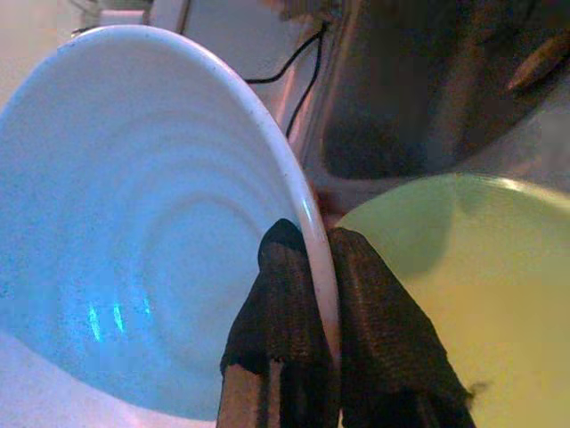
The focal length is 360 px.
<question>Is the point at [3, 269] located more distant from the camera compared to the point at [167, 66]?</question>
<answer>Yes</answer>
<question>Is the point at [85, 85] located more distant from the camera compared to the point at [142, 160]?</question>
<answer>No</answer>
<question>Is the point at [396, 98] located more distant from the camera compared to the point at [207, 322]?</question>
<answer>Yes</answer>
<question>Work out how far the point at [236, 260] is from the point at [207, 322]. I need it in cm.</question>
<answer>~3.1 cm</answer>
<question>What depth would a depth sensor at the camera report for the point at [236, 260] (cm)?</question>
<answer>~13.3 cm</answer>
